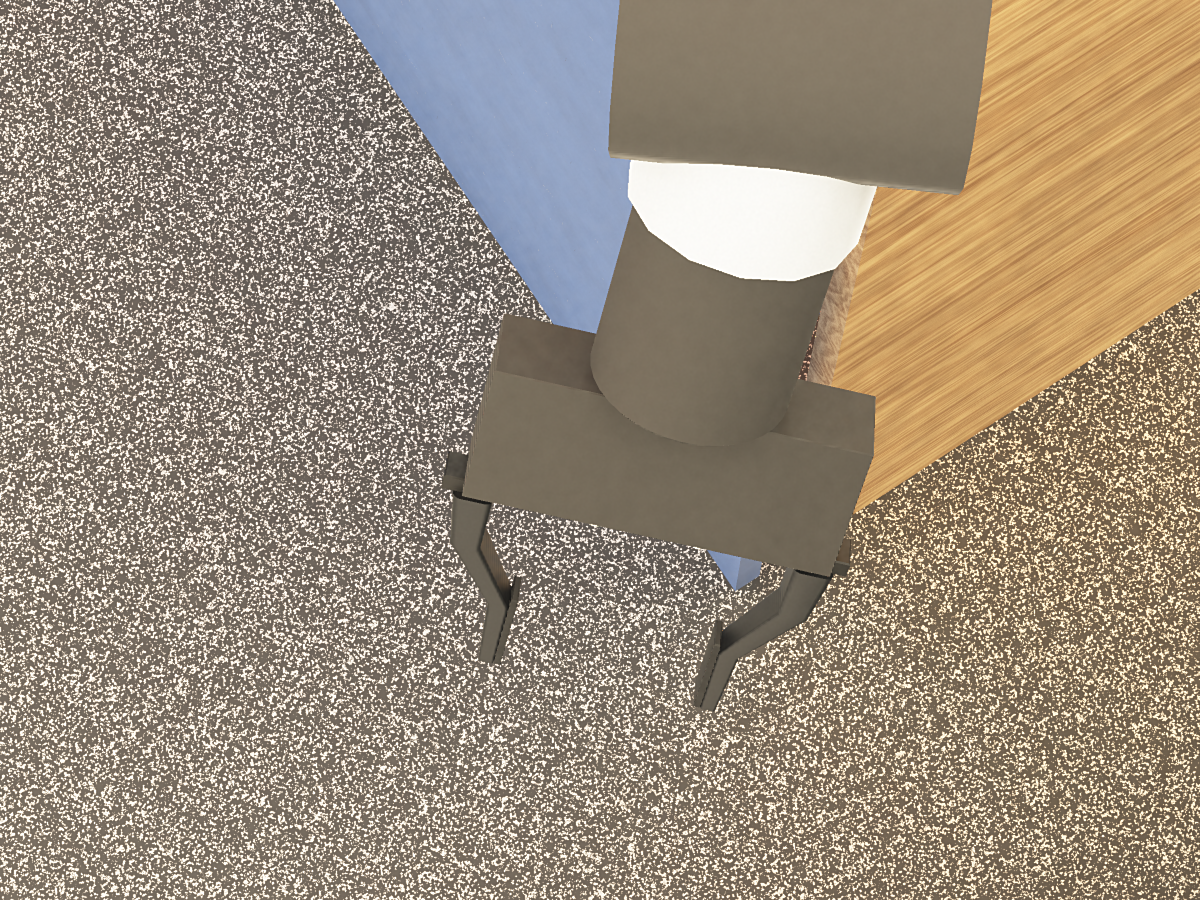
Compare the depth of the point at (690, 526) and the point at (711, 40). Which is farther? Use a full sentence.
Measured from the camera, the farther of the point at (690, 526) and the point at (711, 40) is the point at (690, 526).
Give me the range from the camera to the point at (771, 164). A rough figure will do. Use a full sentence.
The point at (771, 164) is at a depth of 39 inches.
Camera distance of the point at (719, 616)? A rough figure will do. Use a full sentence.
In this image, the depth of the point at (719, 616) is roughly 95 inches.
